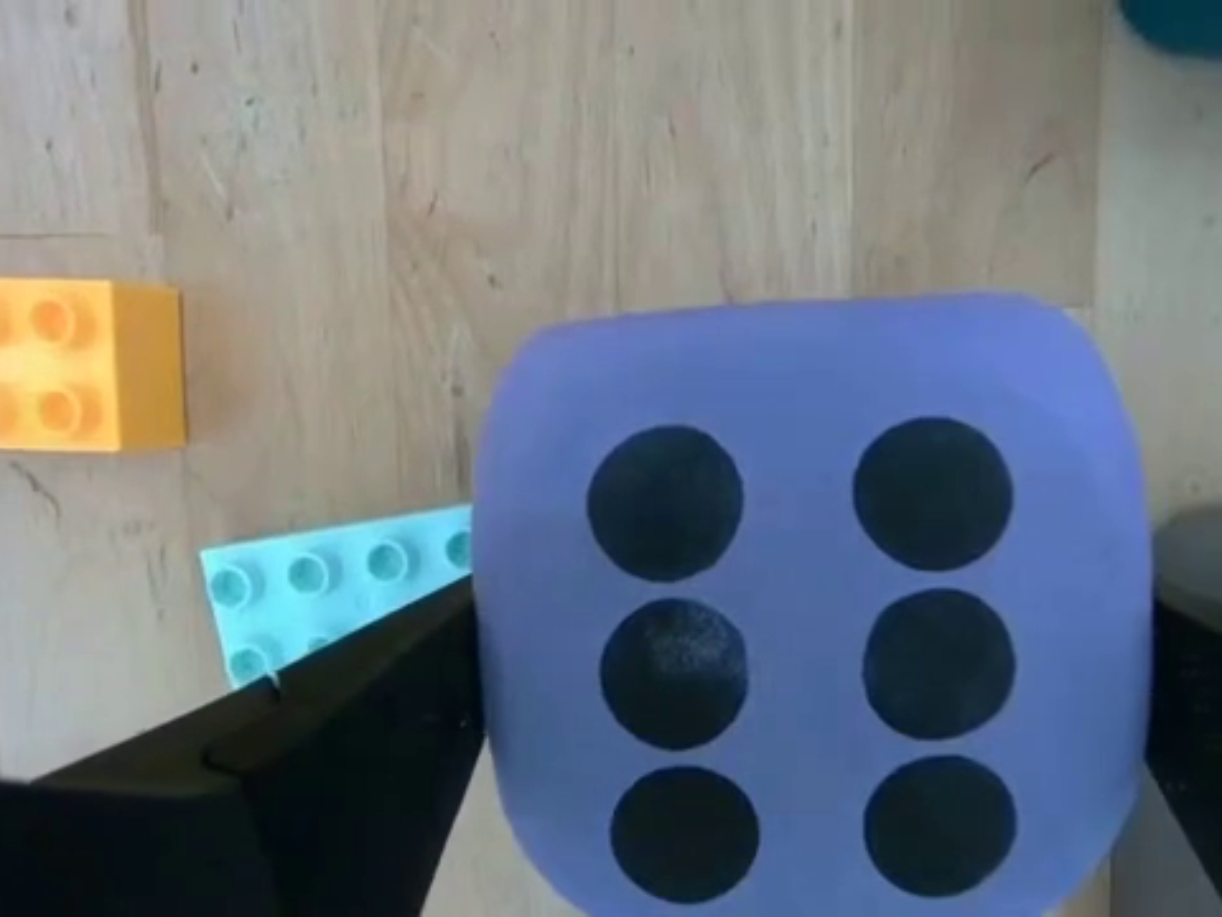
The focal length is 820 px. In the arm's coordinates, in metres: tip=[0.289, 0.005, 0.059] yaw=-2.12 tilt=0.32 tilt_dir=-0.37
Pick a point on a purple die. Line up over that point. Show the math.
Purple die: pixel (810, 668)
Spot straight below the gripper: (798, 603)
Offset right in the picture ~ 0.000 m
Offset up in the picture ~ -0.002 m
Picture right, in the arm's axes = (cos(yaw), sin(yaw)) = (cos(-2.12), sin(-2.12)) = (-0.522, -0.853)
Picture up, in the arm's axes = (-sin(yaw), cos(yaw)) = (0.853, -0.522)
Move = offset right * picture right + offset up * picture up = 0.000 * (-0.522, -0.853) + (-0.002) * (0.853, -0.522) = (-0.002, 0.001) m
Target = tip + move = (0.289, 0.005) + (-0.002, 0.001) = (0.287, 0.006) m
Distance to move = sqrt((-0.002)**2 + 0.001**2) = 0.002 m
Already lined up (within 0.02 m)? 0.002 < 0.02, so yes
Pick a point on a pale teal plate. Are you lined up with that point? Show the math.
Pale teal plate: pixel (337, 592)
Spot straight below the gripper: (798, 603)
Offset right in the picture ~ -0.089 m
Offset up in the picture ~ -0.009 m
Picture right, in the arm's axes = (cos(yaw), sin(yaw)) = (cos(-2.12), sin(-2.12)) = (-0.522, -0.853)
Picture up, in the arm's axes = (-sin(yaw), cos(yaw)) = (0.853, -0.522)
Move = offset right * picture right + offset up * picture up = -0.089 * (-0.522, -0.853) + (-0.009) * (0.853, -0.522) = (0.039, 0.081) m
Target = tip + move = (0.289, 0.005) + (0.039, 0.081) = (0.328, 0.086) m
Distance to move = sqrt(0.039**2 + 0.081**2) = 0.090 m
Lined up (within 0.02 m)? 0.090 >= 0.02, so no
